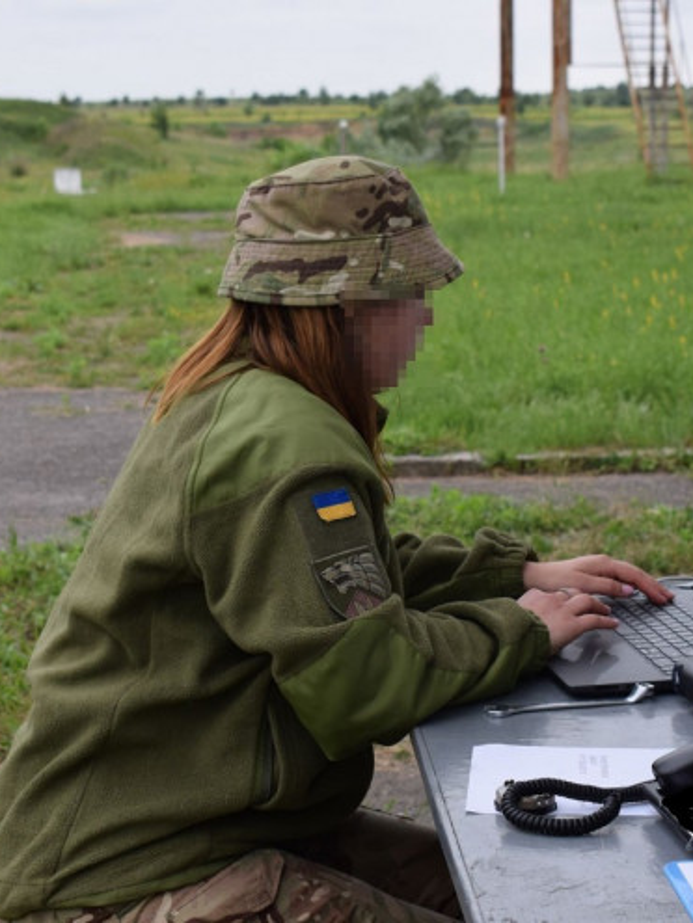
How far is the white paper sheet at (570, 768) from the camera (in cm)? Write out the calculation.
Edge pixels: (467, 773), (654, 777)
True size ≈ 26.4 cm
Size in the image = √((654 − 467)² + (777 − 773)²) = 187 px
Focal length ≈ 1510 px
Depth = focal length × true size ÷ size in the image = 1510 × 26.4 ÷ 187 = 213.2 cm
